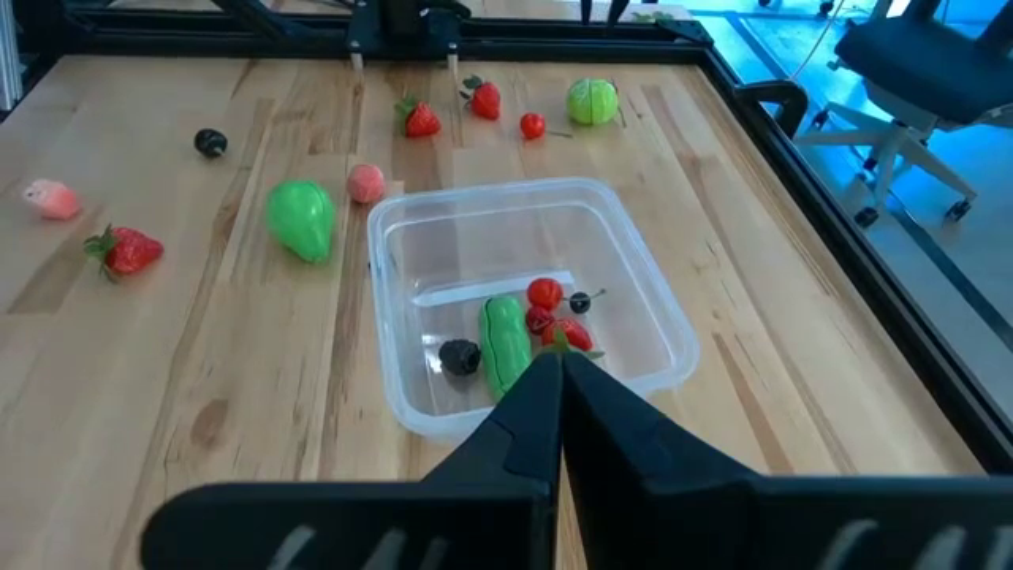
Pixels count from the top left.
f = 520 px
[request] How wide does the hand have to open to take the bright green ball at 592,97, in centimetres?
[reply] It's about 5 cm across.
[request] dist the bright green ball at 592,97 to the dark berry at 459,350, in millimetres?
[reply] Around 319 mm, point to point.
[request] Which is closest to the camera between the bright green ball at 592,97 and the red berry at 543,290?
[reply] The red berry is closer to the camera.
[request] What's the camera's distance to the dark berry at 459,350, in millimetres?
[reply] 327 mm or so.
